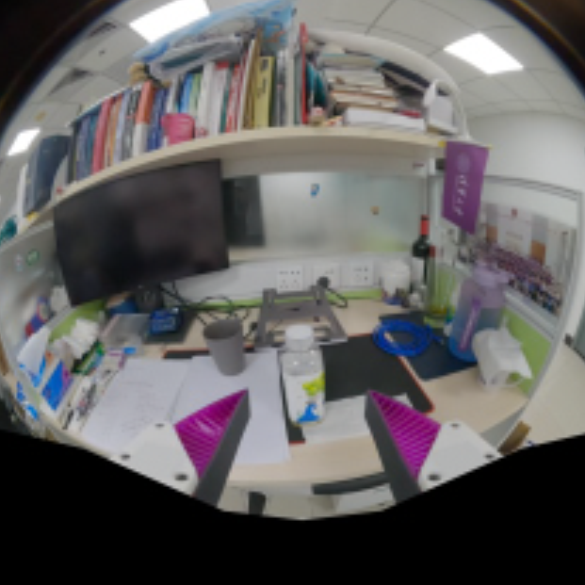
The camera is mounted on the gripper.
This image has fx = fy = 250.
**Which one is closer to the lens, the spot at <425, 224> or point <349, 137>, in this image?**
point <349, 137>

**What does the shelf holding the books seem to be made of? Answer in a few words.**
Light wood or wood-effect board

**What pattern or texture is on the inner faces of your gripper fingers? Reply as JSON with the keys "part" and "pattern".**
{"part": "inner faces of gripper fingers", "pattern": "parallel ridges"}

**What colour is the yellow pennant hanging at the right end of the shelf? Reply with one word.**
Purple

